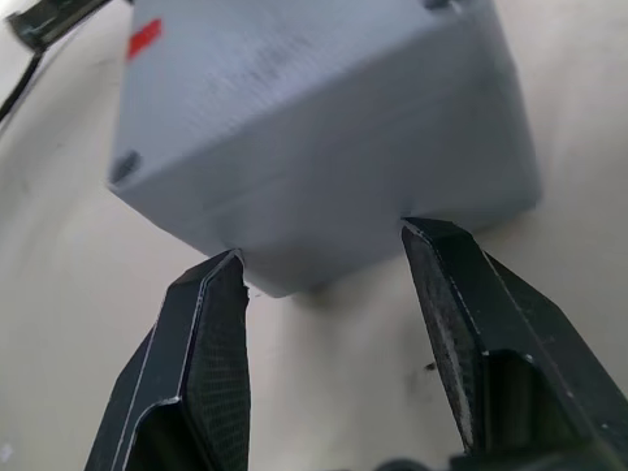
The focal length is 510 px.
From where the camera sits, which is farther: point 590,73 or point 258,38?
point 590,73

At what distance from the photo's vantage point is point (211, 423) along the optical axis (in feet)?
0.222

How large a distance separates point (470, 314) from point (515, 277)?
0.012 meters

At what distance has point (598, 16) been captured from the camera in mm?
117

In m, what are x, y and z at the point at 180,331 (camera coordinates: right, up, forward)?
(-0.019, -0.014, 0.073)

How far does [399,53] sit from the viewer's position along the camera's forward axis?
67 millimetres

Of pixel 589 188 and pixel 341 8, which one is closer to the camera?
pixel 341 8

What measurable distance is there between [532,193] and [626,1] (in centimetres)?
5.4

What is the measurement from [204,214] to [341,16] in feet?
0.127

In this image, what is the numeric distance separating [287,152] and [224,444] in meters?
0.043

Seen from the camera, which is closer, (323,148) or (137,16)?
(323,148)

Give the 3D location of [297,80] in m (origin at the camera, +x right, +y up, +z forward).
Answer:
(-0.002, 0.022, 0.072)

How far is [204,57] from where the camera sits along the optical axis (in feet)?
0.280

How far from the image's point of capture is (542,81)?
115 millimetres

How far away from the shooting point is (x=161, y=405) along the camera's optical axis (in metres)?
0.062

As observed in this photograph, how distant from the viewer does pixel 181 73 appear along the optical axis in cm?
8.6

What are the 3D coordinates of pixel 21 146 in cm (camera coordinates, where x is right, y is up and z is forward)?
(-12.5, 3.8, 21.0)

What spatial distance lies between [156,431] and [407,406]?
5.3 centimetres

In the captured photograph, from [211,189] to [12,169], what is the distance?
0.547 feet

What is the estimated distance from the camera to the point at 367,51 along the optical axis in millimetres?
68

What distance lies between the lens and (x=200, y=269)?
0.298 ft
